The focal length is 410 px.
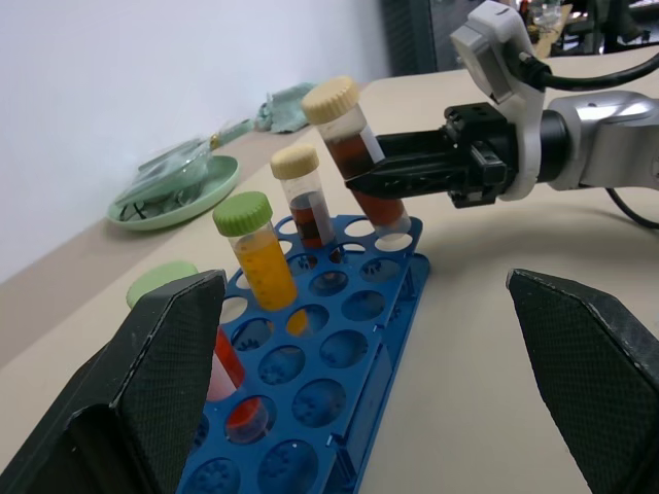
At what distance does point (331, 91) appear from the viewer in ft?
0.763

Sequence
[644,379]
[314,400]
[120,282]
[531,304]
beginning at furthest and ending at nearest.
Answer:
1. [120,282]
2. [314,400]
3. [531,304]
4. [644,379]

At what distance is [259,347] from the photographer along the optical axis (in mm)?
246

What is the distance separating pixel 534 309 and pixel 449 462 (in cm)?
14.8

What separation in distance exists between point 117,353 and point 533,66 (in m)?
0.230

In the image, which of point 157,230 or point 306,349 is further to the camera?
point 157,230

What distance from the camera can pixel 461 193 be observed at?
26.3cm

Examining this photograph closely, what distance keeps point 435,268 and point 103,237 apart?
48.0 cm

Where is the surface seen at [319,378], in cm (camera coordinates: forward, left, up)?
(21.4, 0.5, -6.7)

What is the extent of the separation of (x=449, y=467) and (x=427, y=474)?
0.011 metres

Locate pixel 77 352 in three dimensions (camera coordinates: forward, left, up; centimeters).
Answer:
(36.8, 22.9, -9.3)

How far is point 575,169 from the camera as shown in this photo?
0.266 m

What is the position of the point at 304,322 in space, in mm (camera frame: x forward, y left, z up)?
(263, 16, -46)

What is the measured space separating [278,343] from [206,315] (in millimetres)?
162

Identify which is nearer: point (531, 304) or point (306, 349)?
point (531, 304)

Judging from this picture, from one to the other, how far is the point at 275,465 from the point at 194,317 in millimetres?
135

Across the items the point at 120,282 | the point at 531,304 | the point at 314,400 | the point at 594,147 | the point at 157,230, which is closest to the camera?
the point at 531,304

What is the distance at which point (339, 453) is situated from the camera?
189 millimetres

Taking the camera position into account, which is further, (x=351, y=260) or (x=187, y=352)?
(x=351, y=260)

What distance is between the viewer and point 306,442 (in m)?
0.187

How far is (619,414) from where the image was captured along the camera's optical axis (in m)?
0.064

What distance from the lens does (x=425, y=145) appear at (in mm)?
276

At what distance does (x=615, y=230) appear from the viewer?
307mm
